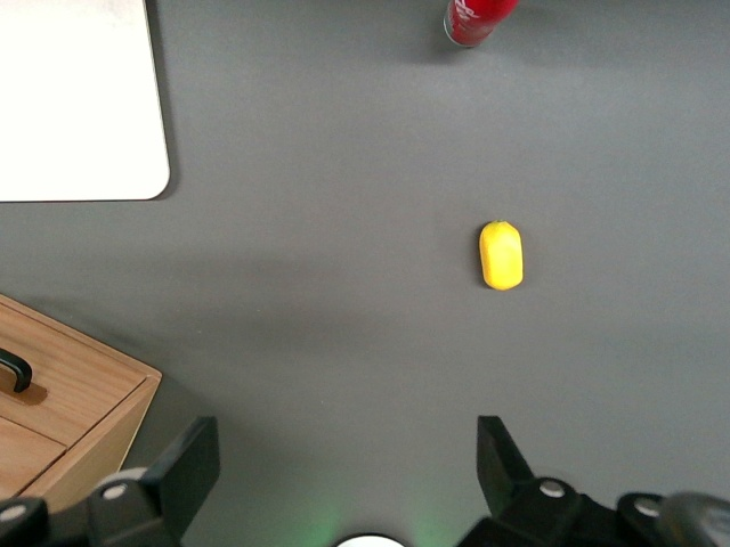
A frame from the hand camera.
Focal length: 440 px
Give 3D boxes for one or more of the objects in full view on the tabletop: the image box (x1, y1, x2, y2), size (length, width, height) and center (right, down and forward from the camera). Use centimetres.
1. yellow oblong object: [479, 221, 524, 291]; [7.6, 4.5, 4.4]; [15.6, -2.3, 51.3] cm

